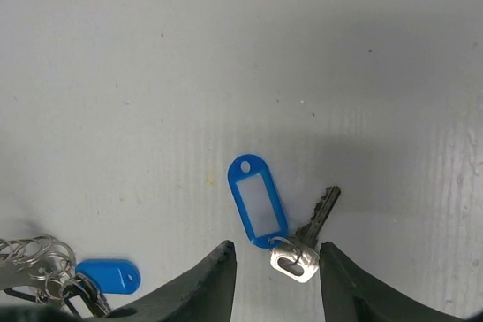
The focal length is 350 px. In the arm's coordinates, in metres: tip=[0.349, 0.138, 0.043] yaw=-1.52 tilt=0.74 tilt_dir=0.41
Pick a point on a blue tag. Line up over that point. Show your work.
Blue tag: pixel (256, 202)
Spot straight below the gripper: (293, 233)
Error right in the picture ≈ -0.019 m
Error up in the picture ≈ 0.014 m
Picture right, in the arm's axes = (cos(yaw), sin(yaw)) = (cos(-1.52), sin(-1.52)) = (0.051, -0.999)
Picture up, in the arm's axes = (-sin(yaw), cos(yaw)) = (0.999, 0.051)
Move = error right × picture right + error up × picture up = -0.019 × (0.051, -0.999) + 0.014 × (0.999, 0.051) = (0.013, 0.020) m
New position = tip + move = (0.349, 0.138) + (0.013, 0.020) = (0.362, 0.158) m
Distance to move = √(0.013² + 0.020²) = 0.024 m
Lined up before the move (within 0.02 m)? 0.024 ≥ 0.02, so no
